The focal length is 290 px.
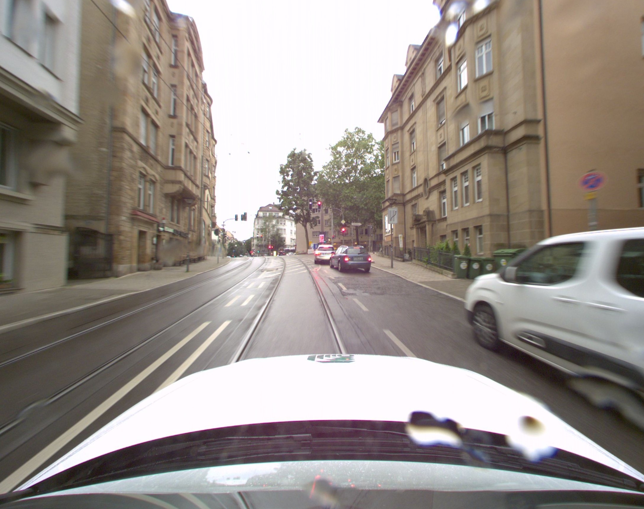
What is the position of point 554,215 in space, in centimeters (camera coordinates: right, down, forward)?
(1041, -175, 1259)

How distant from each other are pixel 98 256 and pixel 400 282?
13715 millimetres

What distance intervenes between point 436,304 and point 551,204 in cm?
954

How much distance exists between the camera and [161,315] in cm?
657

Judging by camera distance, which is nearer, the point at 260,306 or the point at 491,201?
the point at 260,306

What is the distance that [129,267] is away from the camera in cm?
1466

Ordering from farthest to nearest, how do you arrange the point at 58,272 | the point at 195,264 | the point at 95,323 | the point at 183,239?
the point at 183,239 → the point at 195,264 → the point at 58,272 → the point at 95,323

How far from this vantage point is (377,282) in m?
11.6

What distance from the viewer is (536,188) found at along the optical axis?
1264cm

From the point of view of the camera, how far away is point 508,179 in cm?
1378

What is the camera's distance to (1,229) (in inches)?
336

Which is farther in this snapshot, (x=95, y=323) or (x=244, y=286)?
(x=244, y=286)

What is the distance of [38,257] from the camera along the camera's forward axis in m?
9.36

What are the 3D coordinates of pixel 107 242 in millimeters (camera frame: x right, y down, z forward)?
(-9988, -572, 13569)

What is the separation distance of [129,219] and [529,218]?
1905 cm

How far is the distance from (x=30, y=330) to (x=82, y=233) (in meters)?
10.4

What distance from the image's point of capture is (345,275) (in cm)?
1425

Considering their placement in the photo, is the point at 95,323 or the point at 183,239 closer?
the point at 95,323

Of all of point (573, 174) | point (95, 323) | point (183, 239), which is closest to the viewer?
point (95, 323)

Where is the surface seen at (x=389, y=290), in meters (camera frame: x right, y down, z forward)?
(2.23, 1.18, 9.49)

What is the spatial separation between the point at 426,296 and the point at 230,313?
567cm

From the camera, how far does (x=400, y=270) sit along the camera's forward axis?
1635 centimetres

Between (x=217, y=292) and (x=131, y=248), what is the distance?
851 cm
